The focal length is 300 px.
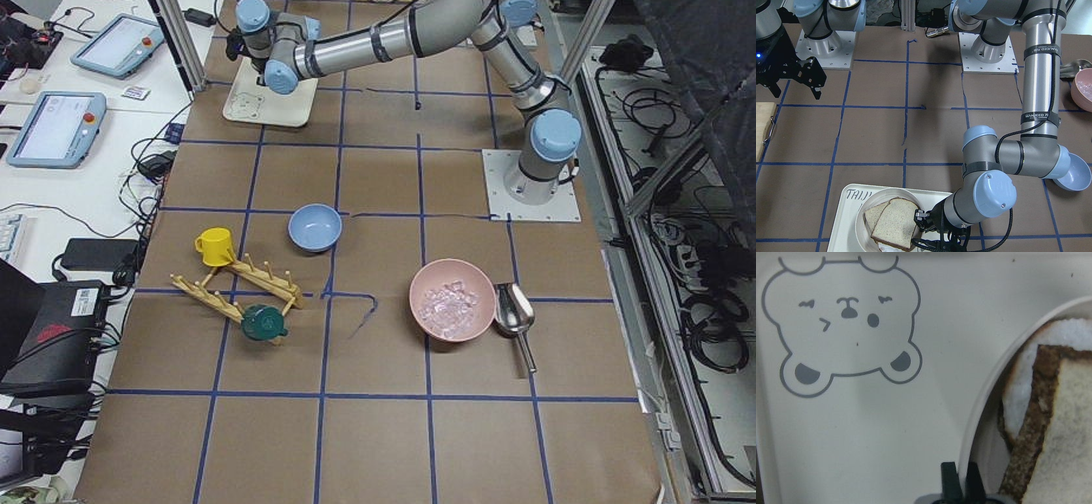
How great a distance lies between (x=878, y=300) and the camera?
23.6 cm

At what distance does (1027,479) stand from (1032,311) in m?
0.177

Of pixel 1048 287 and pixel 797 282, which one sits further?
pixel 1048 287

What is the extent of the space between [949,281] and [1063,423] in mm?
157

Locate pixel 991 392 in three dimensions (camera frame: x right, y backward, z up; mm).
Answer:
(38, -170, -8)

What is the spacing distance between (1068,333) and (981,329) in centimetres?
9.9

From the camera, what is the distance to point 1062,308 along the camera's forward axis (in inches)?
6.64

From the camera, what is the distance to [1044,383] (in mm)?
145

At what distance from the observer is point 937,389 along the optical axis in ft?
0.818

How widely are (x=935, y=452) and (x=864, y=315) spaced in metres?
0.123

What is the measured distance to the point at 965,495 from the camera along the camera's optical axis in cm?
13.0

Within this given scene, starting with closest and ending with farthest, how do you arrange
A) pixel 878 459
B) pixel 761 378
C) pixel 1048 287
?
pixel 761 378 < pixel 878 459 < pixel 1048 287

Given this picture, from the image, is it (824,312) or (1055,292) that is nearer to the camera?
(824,312)

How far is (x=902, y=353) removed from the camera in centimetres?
24.1

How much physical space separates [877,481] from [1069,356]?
0.543 ft

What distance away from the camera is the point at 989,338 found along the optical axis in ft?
0.861

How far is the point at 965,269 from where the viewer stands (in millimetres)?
257

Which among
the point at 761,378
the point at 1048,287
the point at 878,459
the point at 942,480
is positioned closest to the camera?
the point at 942,480

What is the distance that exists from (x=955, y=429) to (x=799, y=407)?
122 mm

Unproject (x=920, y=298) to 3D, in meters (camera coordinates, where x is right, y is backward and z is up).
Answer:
(-0.003, -0.246, 0.065)

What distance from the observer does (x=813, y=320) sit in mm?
223

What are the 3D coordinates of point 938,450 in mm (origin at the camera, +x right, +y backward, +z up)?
(12, -249, -60)

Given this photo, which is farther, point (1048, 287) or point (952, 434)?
point (1048, 287)
